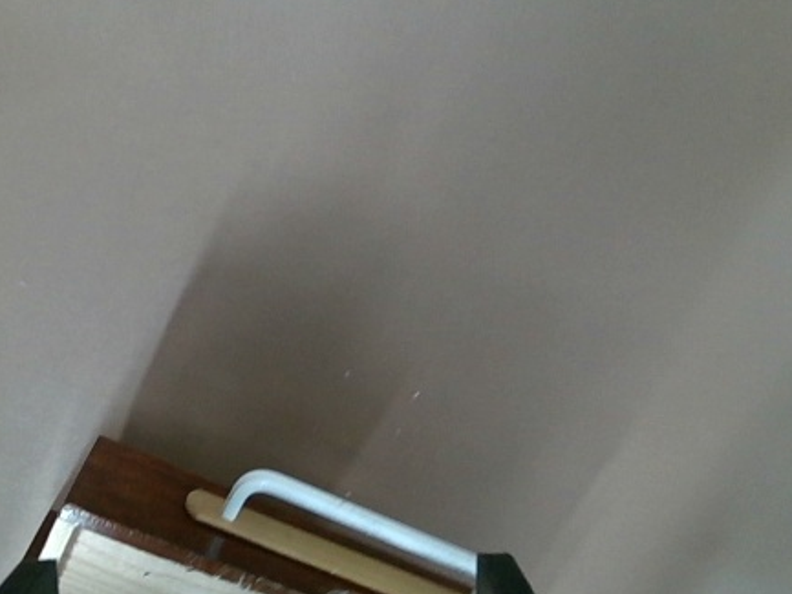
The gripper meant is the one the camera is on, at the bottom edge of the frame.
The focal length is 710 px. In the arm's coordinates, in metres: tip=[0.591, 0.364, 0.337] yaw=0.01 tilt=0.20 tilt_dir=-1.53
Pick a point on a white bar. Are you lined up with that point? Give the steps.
White bar: at (269, 483)
Going straight down, the gripper lands at: (292, 242)
Error right in the picture ≈ -0.012 m
Error up in the picture ≈ -0.100 m
Picture right, in the arm's axes = (cos(yaw), sin(yaw)) = (cos(0.01), sin(0.01)) = (1.000, 0.010)
Picture up, in the arm's axes = (-sin(yaw), cos(yaw)) = (-0.010, 1.000)
Move = error right · picture right + error up · picture up = -0.012 · (1.000, 0.010) + (-0.100) · (-0.010, 1.000) = (-0.011, -0.100) m
New position = tip + move = (0.591, 0.364) + (-0.011, -0.100) = (0.580, 0.264) m
Distance to move = √((-0.011)² + (-0.100)²) = 0.101 m
Lined up (within 0.02 m)? 0.101 ≥ 0.02, so no
